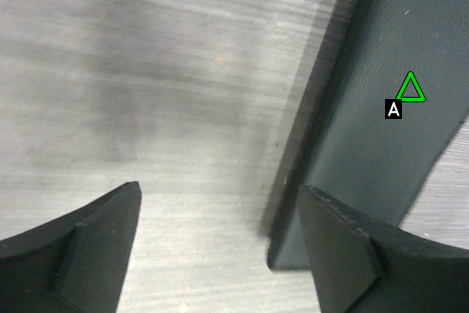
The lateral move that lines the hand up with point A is 11.6 centimetres to the right.
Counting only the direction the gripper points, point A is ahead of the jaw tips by 6.9 centimetres.
